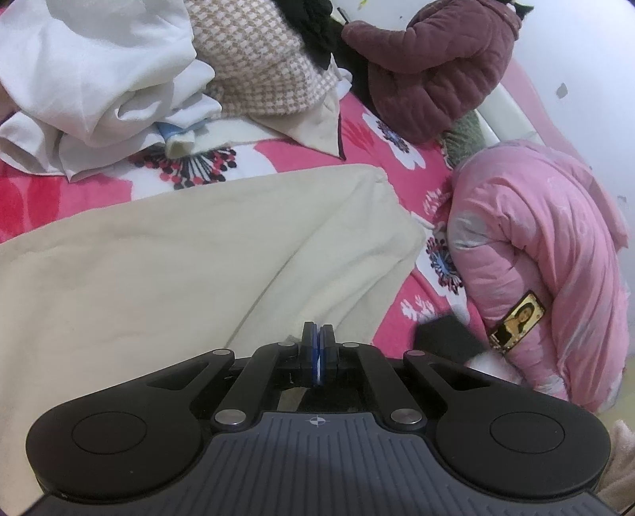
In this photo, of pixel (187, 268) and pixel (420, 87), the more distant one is pixel (420, 87).
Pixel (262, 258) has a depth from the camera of 26 cm.
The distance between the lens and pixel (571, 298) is 43 cm.
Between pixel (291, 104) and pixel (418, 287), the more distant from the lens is pixel (418, 287).
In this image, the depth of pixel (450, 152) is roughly 101 cm.
